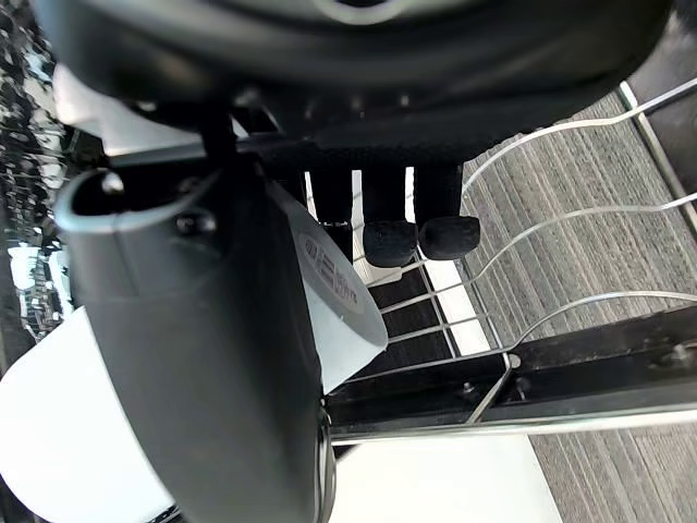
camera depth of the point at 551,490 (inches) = 21.4
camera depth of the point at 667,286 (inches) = 17.3
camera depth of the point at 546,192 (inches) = 21.1
